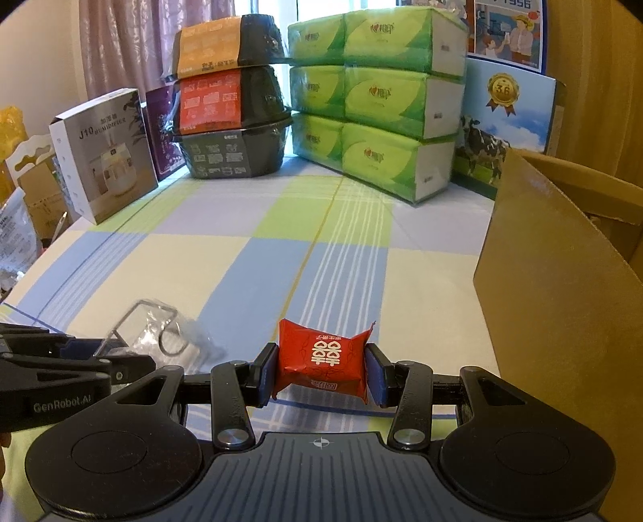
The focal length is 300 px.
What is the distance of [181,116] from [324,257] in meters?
0.318

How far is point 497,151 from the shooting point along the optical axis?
0.334 m

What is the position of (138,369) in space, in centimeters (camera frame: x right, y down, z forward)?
(-11.5, 5.8, 15.8)

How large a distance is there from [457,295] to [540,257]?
11.0 centimetres

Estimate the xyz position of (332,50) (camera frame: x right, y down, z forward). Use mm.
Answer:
(17, -310, 326)

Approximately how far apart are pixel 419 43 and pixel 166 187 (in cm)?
43.4

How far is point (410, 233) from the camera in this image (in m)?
0.314

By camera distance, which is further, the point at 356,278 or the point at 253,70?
the point at 253,70

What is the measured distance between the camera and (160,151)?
44.0 cm

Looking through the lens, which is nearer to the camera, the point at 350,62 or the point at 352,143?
the point at 350,62

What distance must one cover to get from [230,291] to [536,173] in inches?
9.88

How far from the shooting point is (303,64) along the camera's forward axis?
1.255ft

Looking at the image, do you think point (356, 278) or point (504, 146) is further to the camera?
point (504, 146)

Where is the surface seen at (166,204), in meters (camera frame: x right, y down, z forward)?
(-0.230, -0.109, 0.398)

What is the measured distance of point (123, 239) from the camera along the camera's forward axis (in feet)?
1.095

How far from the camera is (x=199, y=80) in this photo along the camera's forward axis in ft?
1.130

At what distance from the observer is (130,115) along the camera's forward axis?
1.125 ft

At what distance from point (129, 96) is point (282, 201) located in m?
0.303

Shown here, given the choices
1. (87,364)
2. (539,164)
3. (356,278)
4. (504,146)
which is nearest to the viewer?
(87,364)

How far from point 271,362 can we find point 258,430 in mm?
80

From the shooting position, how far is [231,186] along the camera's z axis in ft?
1.395

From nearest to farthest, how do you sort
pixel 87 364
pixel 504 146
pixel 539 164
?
pixel 87 364, pixel 539 164, pixel 504 146

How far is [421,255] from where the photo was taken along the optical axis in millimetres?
286
